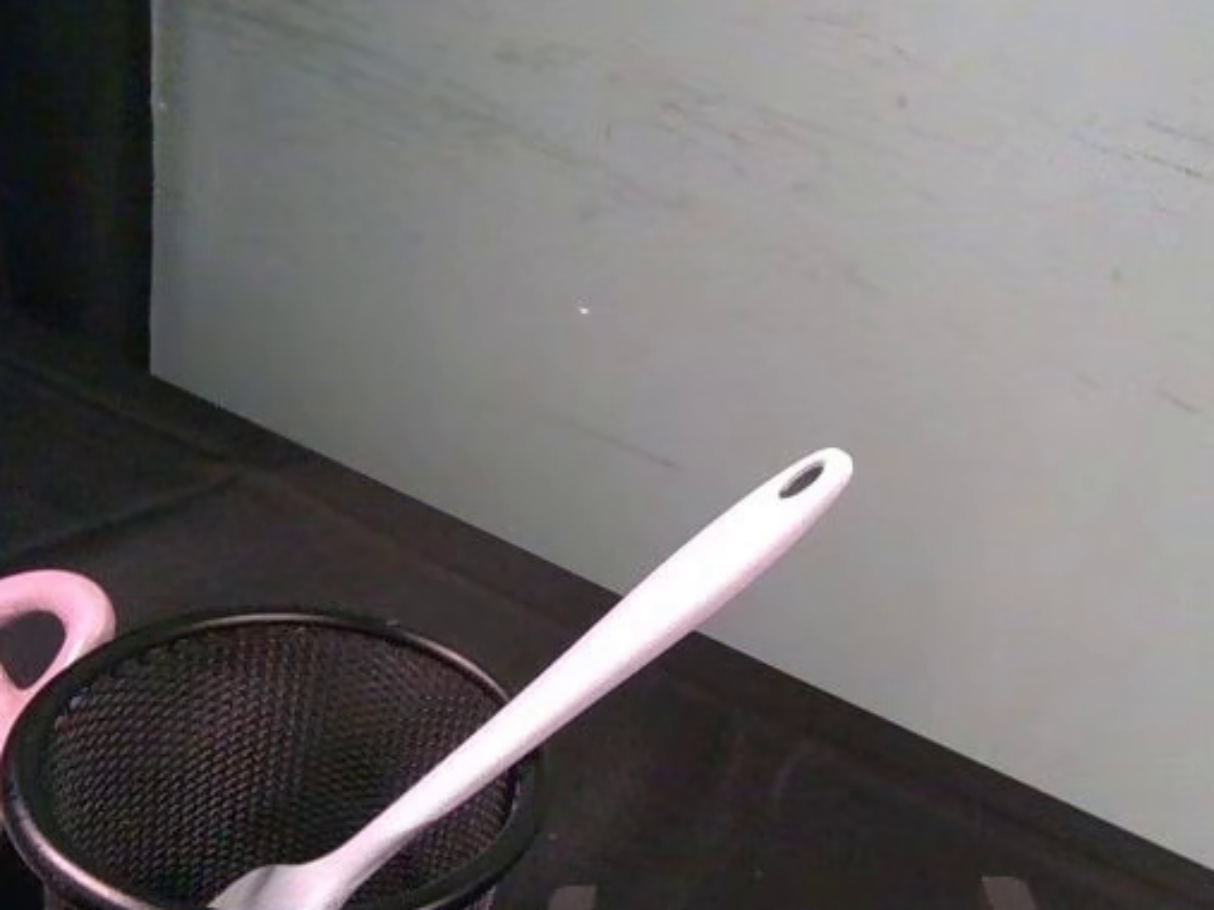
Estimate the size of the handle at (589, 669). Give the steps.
True size ≈ 13.6 cm
Opposite edges: (342, 876), (846, 456)
Size in pixels = √((846 − 342)² + (876 − 456)²) = 656 px
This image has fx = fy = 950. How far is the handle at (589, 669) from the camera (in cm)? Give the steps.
Depth = focal length × true size / size in pixels = 950 × 13.6 / 656 = 19.7 cm
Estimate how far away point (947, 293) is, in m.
0.645
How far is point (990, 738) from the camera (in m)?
0.762
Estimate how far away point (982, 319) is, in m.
0.643
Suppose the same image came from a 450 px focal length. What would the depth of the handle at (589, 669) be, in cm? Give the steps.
Depth = focal length × true size / size in pixels = 450 × 13.6 / 656 = 9.3 cm
